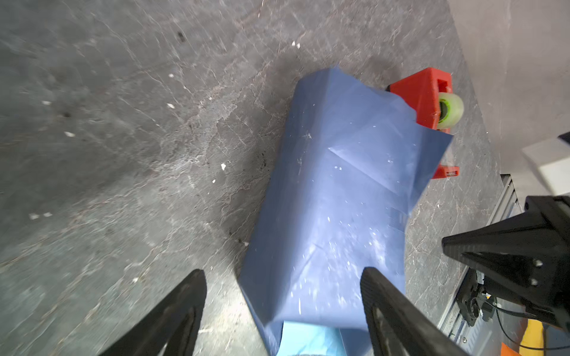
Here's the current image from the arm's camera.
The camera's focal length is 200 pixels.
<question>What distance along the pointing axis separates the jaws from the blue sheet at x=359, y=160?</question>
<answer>about 0.102 metres</answer>
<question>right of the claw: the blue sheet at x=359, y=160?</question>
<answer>yes</answer>
